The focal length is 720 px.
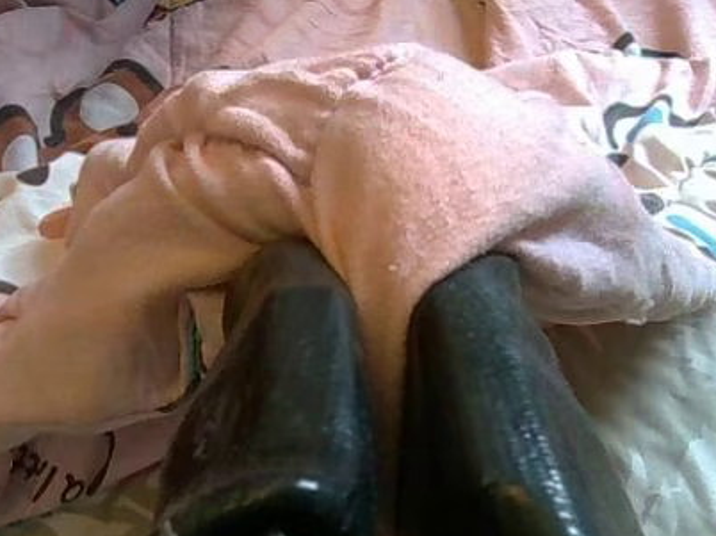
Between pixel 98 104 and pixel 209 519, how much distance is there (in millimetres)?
482

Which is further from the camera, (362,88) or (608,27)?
(608,27)

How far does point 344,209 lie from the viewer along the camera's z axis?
3.13 inches

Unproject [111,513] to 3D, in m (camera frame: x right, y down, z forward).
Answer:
(-0.121, 0.120, 0.337)

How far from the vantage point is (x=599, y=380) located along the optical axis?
15.04 inches

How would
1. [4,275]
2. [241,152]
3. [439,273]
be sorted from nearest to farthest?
1. [439,273]
2. [241,152]
3. [4,275]

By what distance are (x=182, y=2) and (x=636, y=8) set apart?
35.0 cm

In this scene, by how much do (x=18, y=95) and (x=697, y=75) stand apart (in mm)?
440

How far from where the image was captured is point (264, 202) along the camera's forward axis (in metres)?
0.089

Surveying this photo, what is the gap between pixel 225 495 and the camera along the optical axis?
0.239ft

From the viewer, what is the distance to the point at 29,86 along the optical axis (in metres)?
0.491

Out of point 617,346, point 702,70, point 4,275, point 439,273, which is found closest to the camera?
point 439,273

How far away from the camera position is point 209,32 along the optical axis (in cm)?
53.1

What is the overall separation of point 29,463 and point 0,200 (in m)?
0.132

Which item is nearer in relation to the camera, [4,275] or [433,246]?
[433,246]

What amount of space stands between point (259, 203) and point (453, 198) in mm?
26

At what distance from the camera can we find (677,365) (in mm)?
390

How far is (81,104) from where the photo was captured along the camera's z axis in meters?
0.500

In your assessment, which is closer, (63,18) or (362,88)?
(362,88)

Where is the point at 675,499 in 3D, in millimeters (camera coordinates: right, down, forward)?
(156, 114, 344)

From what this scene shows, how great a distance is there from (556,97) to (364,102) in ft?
1.253

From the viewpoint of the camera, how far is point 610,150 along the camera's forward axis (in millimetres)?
423

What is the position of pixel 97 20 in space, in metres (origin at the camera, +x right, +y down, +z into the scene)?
(-0.213, -0.200, 0.589)
